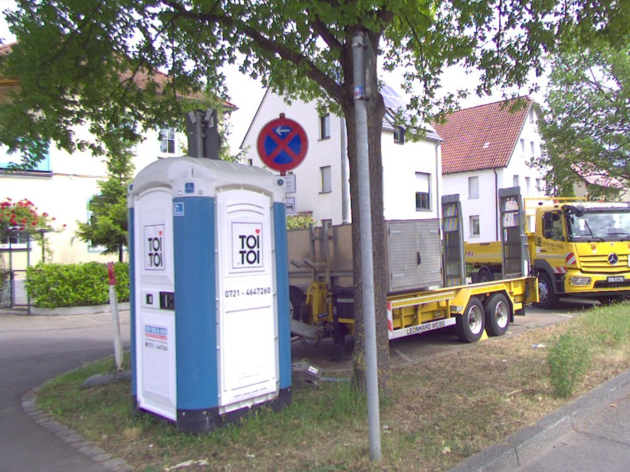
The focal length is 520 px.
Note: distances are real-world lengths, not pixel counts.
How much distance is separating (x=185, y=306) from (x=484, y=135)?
40355 mm

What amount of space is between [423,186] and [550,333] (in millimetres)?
23202

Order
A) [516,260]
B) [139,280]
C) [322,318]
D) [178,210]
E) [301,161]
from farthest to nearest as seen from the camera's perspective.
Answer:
[516,260] > [322,318] > [301,161] > [139,280] > [178,210]

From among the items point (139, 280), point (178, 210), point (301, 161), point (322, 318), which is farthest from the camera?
point (322, 318)

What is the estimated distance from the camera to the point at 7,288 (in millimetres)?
16049

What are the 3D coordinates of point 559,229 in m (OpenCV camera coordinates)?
(6.60, -0.17, 13.90)

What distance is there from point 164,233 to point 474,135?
134 feet

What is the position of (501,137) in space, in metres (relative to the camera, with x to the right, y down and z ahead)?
(14.33, -7.23, 39.53)

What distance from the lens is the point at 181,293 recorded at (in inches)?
168

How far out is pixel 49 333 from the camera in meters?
11.5

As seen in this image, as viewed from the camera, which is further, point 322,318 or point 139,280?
point 322,318

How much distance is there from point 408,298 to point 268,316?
2.03 m

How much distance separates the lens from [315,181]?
28.4 meters

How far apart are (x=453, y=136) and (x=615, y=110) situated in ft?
88.3

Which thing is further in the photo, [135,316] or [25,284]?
[25,284]

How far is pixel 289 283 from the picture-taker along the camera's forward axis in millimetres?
5074

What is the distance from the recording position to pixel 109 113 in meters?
8.29

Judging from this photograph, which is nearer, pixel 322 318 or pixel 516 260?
pixel 322 318

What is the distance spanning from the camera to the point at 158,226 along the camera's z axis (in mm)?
4548

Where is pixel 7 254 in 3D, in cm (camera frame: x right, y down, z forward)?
(-931, 53, 1598)

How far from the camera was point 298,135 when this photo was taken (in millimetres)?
5832

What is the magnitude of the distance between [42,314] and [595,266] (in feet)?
47.6

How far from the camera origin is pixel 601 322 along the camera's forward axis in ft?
30.4
